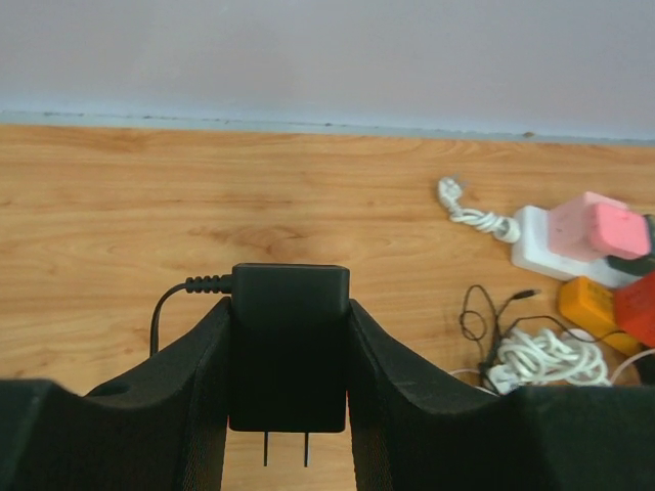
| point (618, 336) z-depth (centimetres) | 55 |
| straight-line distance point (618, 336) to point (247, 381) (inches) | 22 |
